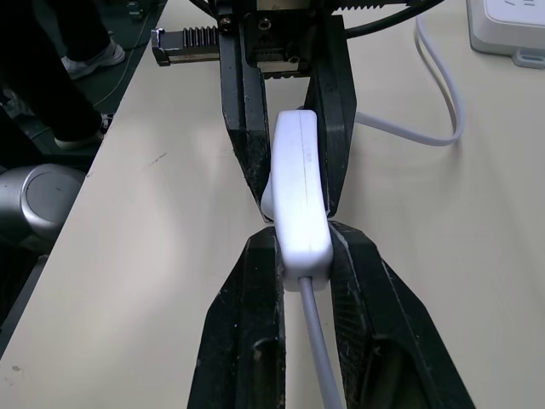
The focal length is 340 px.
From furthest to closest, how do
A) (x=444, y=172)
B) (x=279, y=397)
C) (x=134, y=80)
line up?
(x=134, y=80) → (x=444, y=172) → (x=279, y=397)

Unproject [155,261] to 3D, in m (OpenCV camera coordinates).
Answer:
(-0.062, 0.032, 0.186)

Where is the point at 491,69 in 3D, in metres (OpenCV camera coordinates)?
(0.176, -0.106, 0.260)

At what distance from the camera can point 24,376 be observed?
0.529 feet

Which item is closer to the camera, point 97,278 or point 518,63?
point 97,278

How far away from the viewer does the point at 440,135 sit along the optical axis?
0.226m

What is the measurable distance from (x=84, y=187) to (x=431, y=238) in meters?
0.214

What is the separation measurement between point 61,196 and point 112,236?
18.8cm

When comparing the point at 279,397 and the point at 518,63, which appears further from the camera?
the point at 518,63

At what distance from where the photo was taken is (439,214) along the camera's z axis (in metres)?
0.198

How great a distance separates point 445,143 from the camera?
22.3 cm

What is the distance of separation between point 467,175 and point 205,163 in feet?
0.550

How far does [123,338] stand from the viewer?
0.547 feet

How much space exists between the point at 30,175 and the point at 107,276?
22.0cm

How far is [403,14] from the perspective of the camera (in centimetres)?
14.5

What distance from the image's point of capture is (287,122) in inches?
4.01

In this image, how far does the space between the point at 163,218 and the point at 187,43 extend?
0.102 metres

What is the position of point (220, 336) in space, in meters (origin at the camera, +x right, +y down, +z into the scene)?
(-0.009, 0.024, 0.061)

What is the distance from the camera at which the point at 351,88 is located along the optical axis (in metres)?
0.119

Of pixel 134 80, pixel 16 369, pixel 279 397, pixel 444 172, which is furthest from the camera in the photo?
pixel 134 80

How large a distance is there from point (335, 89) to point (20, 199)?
1.082 ft

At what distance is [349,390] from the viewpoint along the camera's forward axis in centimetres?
7.0

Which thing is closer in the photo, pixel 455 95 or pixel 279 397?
pixel 279 397
